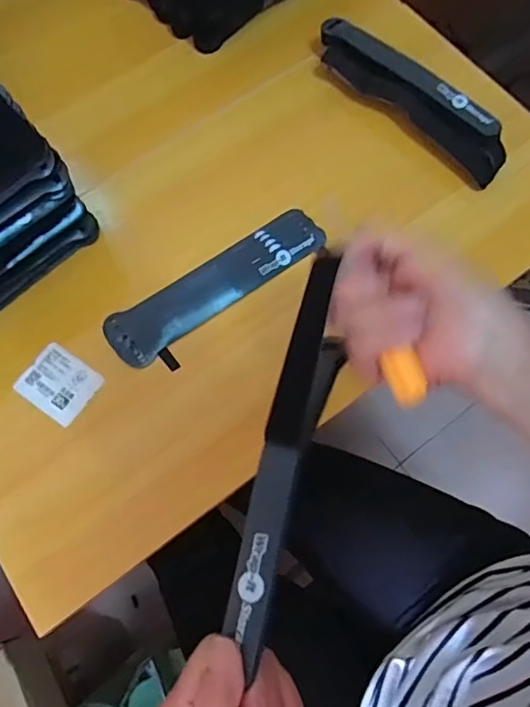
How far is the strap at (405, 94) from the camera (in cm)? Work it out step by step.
Edges: (323, 23), (503, 165)
Physical size ≈ 21.0 cm
Apparent size = sqrt((503 - 323)^2 + (165 - 23)^2) = 229 px
Focal length ≈ 530 px
Depth = focal length * physical size / apparent size = 530 * 21.0 / 229 = 48.6 cm
